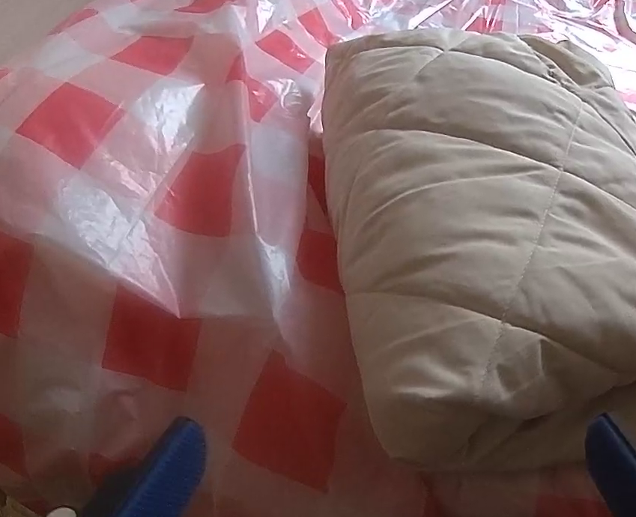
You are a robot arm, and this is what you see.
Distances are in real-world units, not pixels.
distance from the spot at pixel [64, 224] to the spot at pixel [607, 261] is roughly 27.2 cm
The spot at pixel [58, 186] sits 24.0 cm from the camera.
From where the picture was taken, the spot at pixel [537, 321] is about 15.2 cm away.
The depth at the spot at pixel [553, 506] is 19.5 cm.
